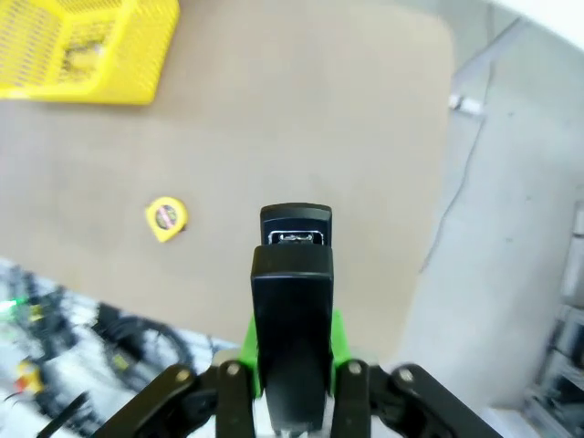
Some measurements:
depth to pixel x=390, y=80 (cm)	46.3
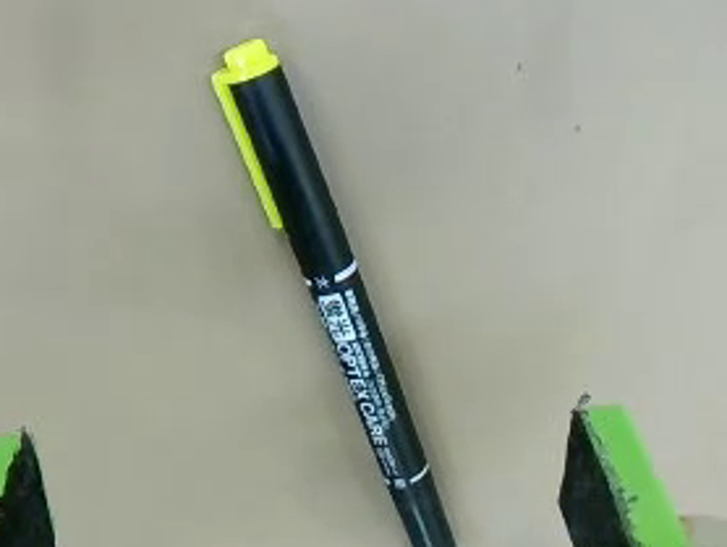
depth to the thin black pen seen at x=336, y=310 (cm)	18.8
